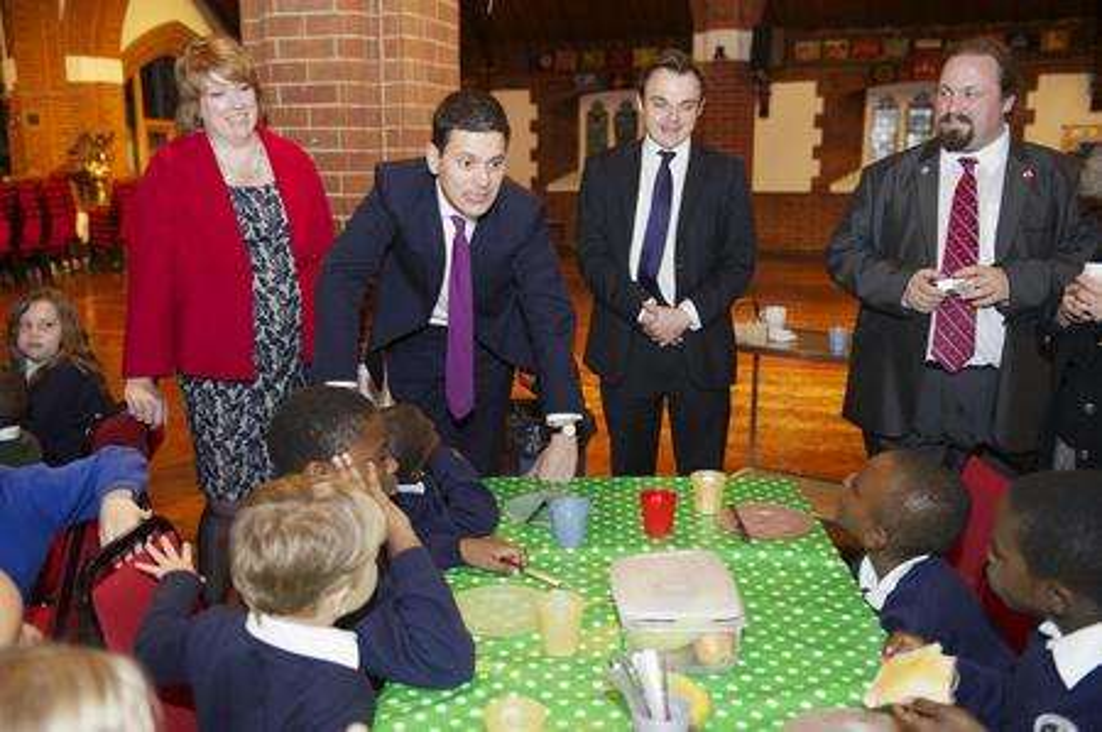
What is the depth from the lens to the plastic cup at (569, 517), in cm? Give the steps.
Opposite edges: (569, 493), (569, 548)
True size across the view ≈ 11.8 cm
Apparent size = 548 - 493 = 55 px
Focal length ≈ 980 px
Distance = focal length × true size / apparent size = 980 × 11.8 / 55 = 210.3 cm
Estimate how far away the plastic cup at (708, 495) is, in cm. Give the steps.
Opposite edges: (708, 470), (708, 515)
True size across the view ≈ 10.8 cm
Apparent size = 515 - 470 = 45 px
Distance = focal length × true size / apparent size = 980 × 10.8 / 45 = 235.2 cm
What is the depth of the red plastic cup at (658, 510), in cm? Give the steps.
Opposite edges: (658, 488), (658, 540)
True size across the view ≈ 11.4 cm
Apparent size = 540 - 488 = 52 px
Distance = focal length × true size / apparent size = 980 × 11.4 / 52 = 214.8 cm
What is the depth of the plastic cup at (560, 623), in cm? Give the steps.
Opposite edges: (560, 589), (560, 657)
True size across the view ≈ 11.5 cm
Apparent size = 657 - 589 = 68 px
Distance = focal length × true size / apparent size = 980 × 11.5 / 68 = 165.7 cm
